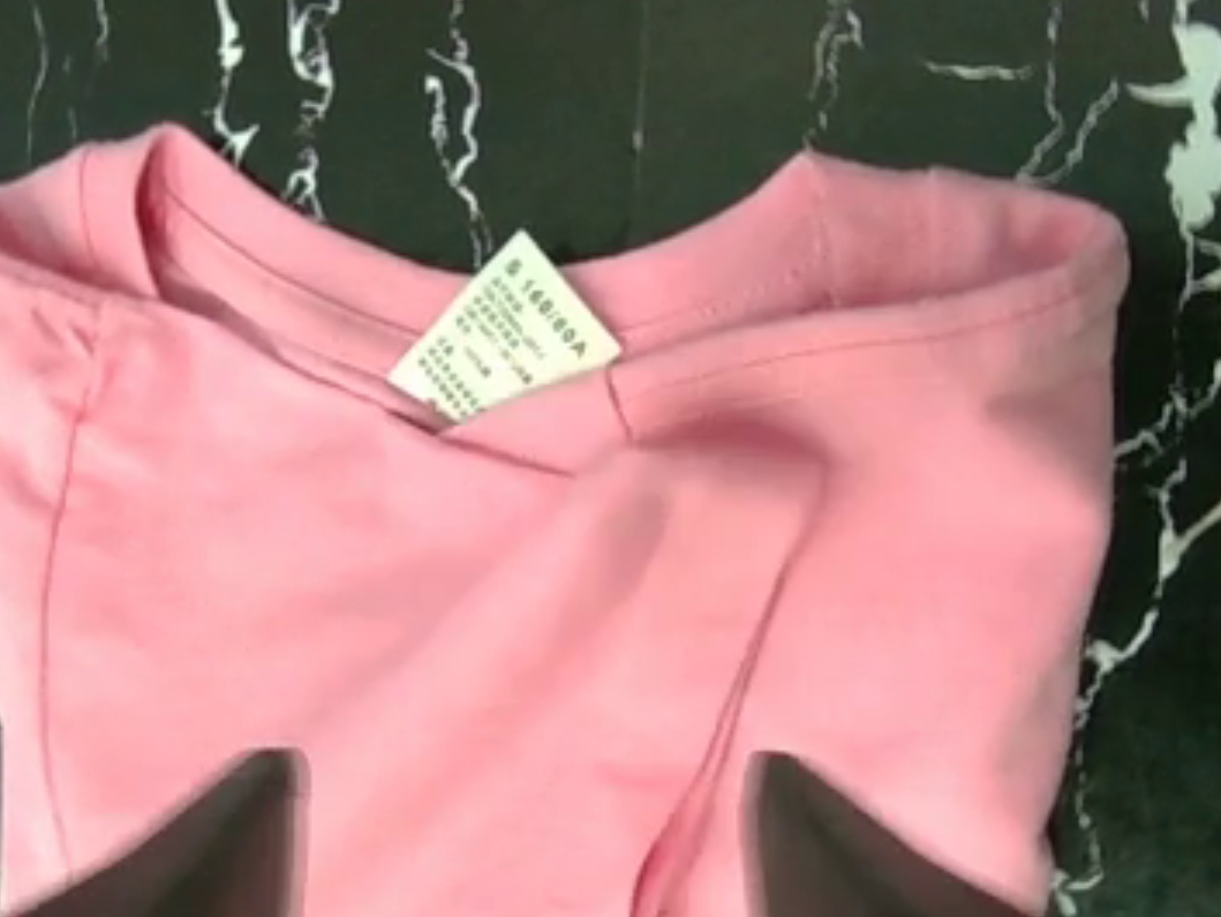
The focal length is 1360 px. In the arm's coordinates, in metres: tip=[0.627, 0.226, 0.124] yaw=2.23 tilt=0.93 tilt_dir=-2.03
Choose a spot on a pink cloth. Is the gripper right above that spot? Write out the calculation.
Pink cloth: at (811, 531)
Going straight down, the gripper lands at: (815, 685)
Error right in the image ≈ -0.001 m
Error up in the image ≈ 0.027 m
Image right, in the arm's axes = (cos(yaw), sin(yaw)) = (cos(2.23), sin(2.23)) = (-0.612, 0.790)
Image up, in the arm's axes = (-sin(yaw), cos(yaw)) = (-0.790, -0.612)
Move = error right × image right + error up × image up = -0.001 × (-0.612, 0.790) + 0.027 × (-0.790, -0.612) = (-0.021, -0.017) m
Goal = tip + move = (0.627, 0.226) + (-0.021, -0.017) = (0.606, 0.209) m
Length of the move = √((-0.021)² + (-0.017)²) = 0.027 m
Lined up (within 0.02 m)? 0.027 ≥ 0.02, so no
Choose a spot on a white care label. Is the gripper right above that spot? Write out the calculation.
White care label: at (517, 330)
Going straight down, the gripper lands at: (815, 685)
Error right in the image ≈ -0.058 m
Error up in the image ≈ 0.065 m
Image right, in the arm's axes = (cos(yaw), sin(yaw)) = (cos(2.23), sin(2.23)) = (-0.612, 0.790)
Image up, in the arm's axes = (-sin(yaw), cos(yaw)) = (-0.790, -0.612)
Move = error right × image right + error up × image up = -0.058 × (-0.612, 0.790) + 0.065 × (-0.790, -0.612) = (-0.016, -0.086) m
Goal = tip + move = (0.627, 0.226) + (-0.016, -0.086) = (0.611, 0.140) m
Length of the move = √((-0.016)² + (-0.086)²) = 0.087 m
Lined up (within 0.02 m)? 0.087 ≥ 0.02, so no
